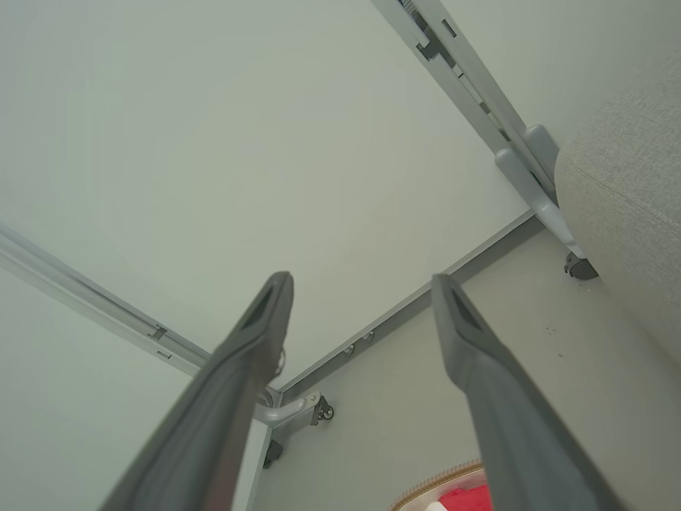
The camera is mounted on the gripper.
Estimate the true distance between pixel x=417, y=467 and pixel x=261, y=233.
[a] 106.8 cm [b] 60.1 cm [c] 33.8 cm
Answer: b
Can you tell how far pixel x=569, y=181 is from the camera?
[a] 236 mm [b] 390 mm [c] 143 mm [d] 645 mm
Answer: b
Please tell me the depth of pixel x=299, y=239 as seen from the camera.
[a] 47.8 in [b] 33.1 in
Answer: b
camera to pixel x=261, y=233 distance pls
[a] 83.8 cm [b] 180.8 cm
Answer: a
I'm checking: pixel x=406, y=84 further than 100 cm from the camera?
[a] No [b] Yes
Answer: a
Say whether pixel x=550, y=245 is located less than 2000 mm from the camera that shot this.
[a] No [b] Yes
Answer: b
